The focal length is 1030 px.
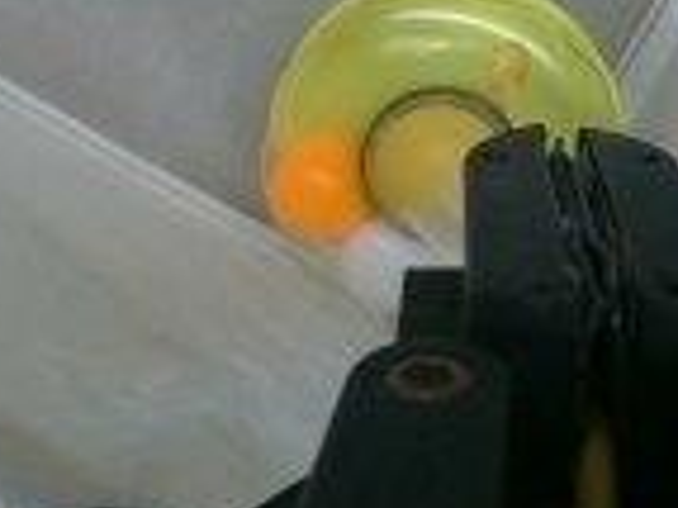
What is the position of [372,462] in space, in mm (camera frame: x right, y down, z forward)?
(2, 13, 67)

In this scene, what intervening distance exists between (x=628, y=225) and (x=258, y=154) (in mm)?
210

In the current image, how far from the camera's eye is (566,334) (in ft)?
0.27

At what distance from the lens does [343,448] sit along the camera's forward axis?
0.226 feet

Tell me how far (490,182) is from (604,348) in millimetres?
30

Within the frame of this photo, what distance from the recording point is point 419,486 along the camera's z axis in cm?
6.5

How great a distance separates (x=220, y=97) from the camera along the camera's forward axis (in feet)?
0.96

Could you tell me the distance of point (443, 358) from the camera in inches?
3.07

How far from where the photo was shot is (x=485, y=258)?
8.9 centimetres

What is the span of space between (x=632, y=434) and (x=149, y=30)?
0.23 metres

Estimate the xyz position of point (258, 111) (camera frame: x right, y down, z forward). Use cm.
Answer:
(-2.2, -4.0, 29.2)

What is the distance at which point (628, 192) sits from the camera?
101mm

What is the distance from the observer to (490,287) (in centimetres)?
8.4

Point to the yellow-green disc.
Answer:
(419, 59)
